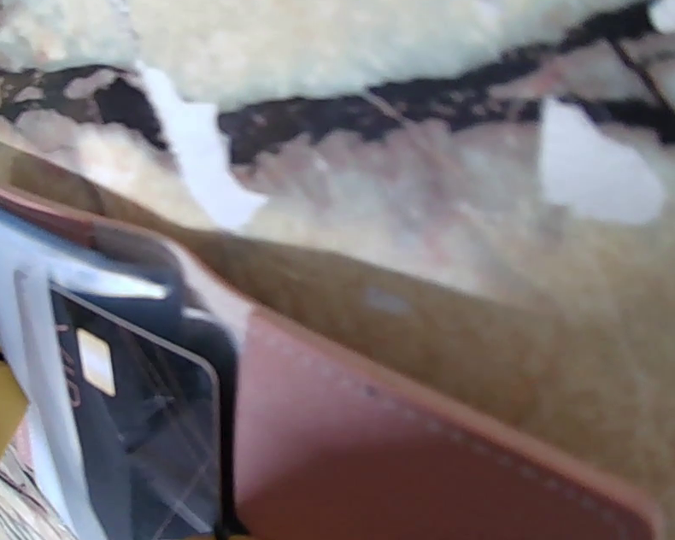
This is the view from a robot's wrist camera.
Which is nearest the camera out of the open dusty-pink leather card holder @ (415,472) and the thin black plastic credit card @ (142,413)?
The open dusty-pink leather card holder
Tell me the distance from the camera to point (331,308).
About 8.0 centimeters
Distance from the open dusty-pink leather card holder @ (415,472) to point (26,119)?
About 10.5 centimeters
For point (26,119) and point (223,249), how much farther from the camera is the first?
About 2.1 centimeters
Which sits in front relative to the camera, point (231,214) or point (62,408)?
Point (231,214)
Say the depth of point (72,303).
About 10.0 centimeters
Depth of point (157,375) from the viewer?
About 9.0 centimeters
Find the distance between the thin black plastic credit card @ (142,413) and point (331,308).
About 4.3 centimeters
